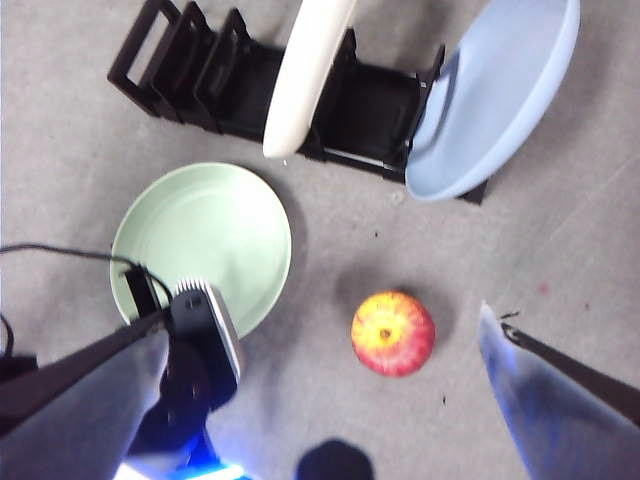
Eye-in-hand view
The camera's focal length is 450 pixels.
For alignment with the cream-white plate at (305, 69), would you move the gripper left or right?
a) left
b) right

a) left

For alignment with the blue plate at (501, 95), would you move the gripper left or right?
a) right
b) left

a) right

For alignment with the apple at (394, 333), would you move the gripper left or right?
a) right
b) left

a) right

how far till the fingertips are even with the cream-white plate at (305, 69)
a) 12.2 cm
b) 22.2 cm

b) 22.2 cm

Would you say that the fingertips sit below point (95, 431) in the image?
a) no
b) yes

a) no

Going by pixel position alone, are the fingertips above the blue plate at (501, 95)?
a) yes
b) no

b) no

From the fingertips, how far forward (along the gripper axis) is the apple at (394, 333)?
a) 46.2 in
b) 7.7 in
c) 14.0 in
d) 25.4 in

b) 7.7 in

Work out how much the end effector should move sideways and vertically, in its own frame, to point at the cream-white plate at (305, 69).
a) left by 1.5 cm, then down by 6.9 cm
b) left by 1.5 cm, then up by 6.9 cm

b) left by 1.5 cm, then up by 6.9 cm

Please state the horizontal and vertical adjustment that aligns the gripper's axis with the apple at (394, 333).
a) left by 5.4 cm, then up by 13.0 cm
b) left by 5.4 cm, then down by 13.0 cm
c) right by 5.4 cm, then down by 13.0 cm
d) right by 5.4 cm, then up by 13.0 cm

c) right by 5.4 cm, then down by 13.0 cm

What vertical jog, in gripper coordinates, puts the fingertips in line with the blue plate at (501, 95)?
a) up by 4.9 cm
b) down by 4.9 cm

a) up by 4.9 cm

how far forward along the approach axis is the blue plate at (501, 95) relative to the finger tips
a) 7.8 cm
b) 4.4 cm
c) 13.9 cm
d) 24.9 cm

d) 24.9 cm

